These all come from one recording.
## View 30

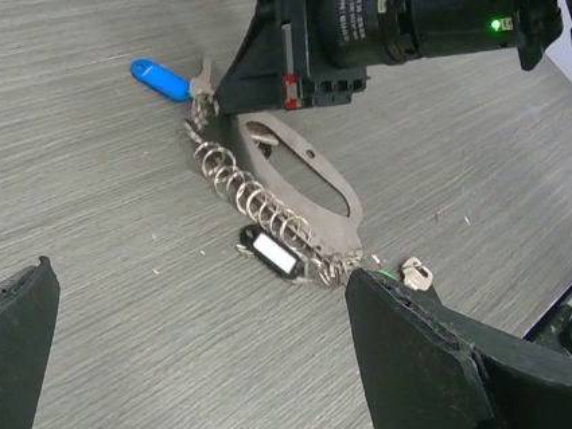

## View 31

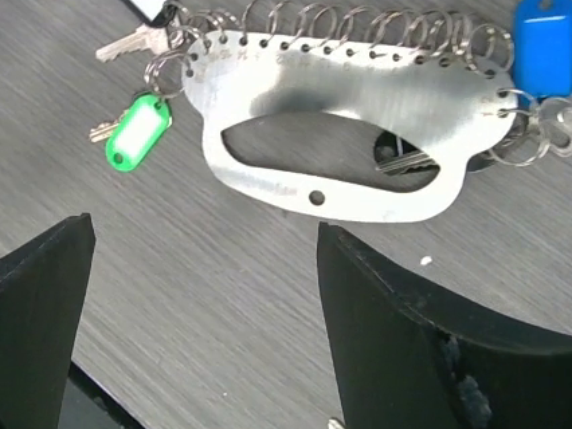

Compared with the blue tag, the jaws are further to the left in the image.
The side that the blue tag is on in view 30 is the left.
